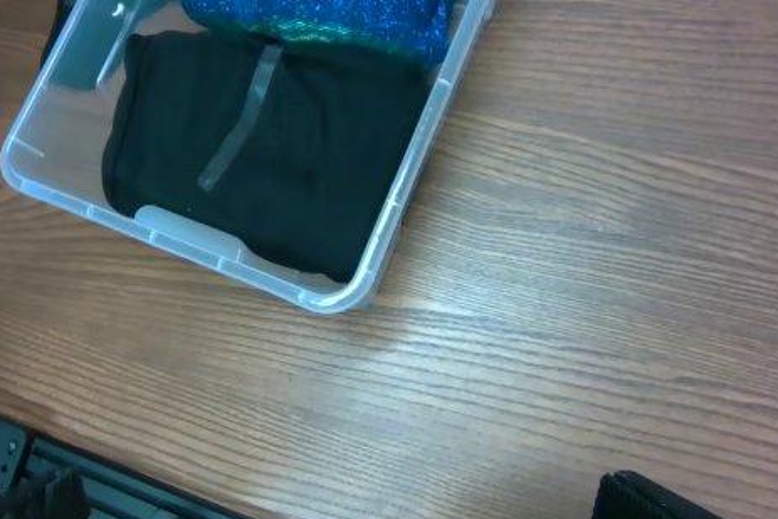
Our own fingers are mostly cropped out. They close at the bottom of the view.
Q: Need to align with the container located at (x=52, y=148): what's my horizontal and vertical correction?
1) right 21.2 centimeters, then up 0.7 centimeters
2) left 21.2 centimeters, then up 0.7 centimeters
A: 2) left 21.2 centimeters, then up 0.7 centimeters
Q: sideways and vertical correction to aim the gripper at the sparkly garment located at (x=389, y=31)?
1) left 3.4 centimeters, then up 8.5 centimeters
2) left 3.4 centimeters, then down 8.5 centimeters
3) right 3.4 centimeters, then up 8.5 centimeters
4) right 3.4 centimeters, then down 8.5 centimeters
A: 3) right 3.4 centimeters, then up 8.5 centimeters
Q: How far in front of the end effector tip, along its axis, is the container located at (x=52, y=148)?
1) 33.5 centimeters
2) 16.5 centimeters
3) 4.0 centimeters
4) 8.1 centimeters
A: 1) 33.5 centimeters
